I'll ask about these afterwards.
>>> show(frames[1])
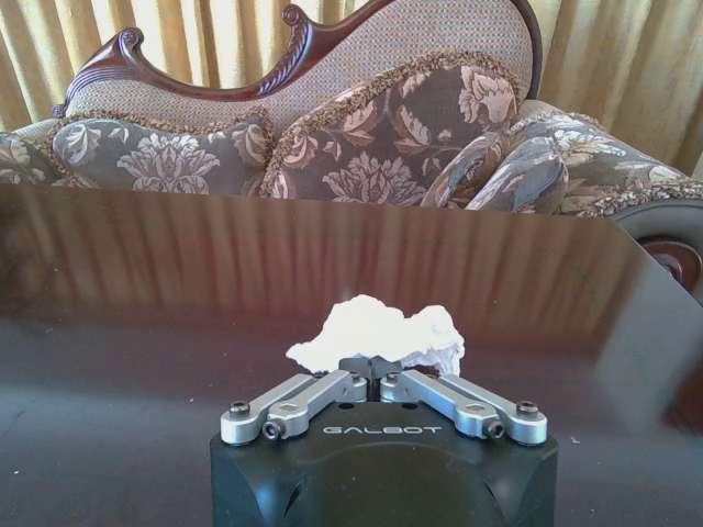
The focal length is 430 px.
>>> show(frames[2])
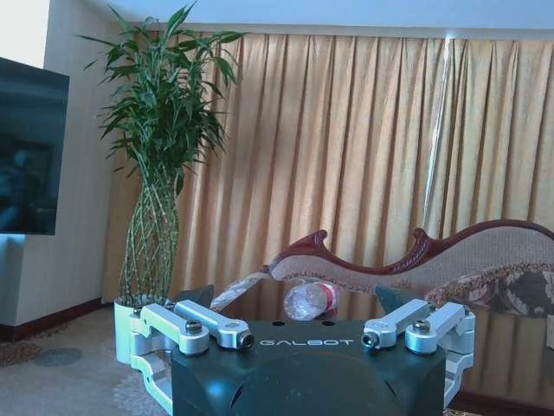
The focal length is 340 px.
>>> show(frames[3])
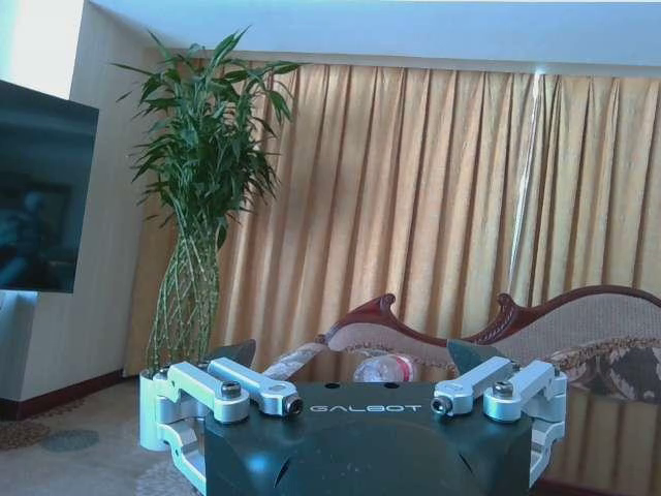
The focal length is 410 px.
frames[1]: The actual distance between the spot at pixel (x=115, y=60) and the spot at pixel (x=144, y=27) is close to 1.8 ft.
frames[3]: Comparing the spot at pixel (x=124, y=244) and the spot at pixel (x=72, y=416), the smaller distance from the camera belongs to the spot at pixel (x=72, y=416).
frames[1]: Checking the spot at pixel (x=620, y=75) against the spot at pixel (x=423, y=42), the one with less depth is the spot at pixel (x=423, y=42).
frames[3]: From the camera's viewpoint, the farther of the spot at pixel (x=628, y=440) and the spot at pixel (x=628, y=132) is the spot at pixel (x=628, y=132).
